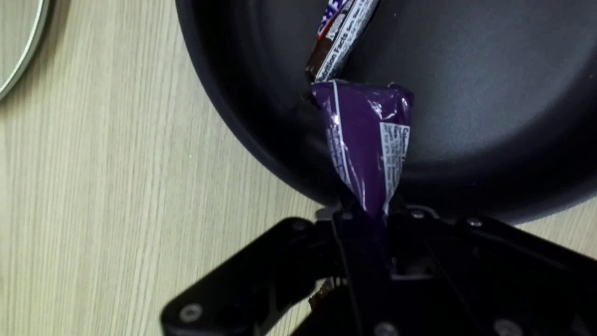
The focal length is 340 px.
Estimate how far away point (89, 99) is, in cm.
26.8
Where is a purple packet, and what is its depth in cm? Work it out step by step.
Position in the image: (365, 110)
Edges: (355, 195), (362, 84)
Size in the image = sqrt((362 - 355)^2 + (195 - 84)^2) = 111 px
Actual size: about 4.8 cm
Depth = focal length * actual size / size in the image = 340 * 4.8 / 111 = 14.7 cm
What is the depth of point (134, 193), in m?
0.272
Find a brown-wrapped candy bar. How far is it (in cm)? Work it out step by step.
Position in the image: (347, 15)
Edges: (319, 28), (353, 45)
Size in the image = sqrt((353 - 319)^2 + (45 - 28)^2) = 38 px
Actual size: about 2.0 cm
Depth = focal length * actual size / size in the image = 340 * 2.0 / 38 = 17.9 cm
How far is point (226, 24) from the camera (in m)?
0.214
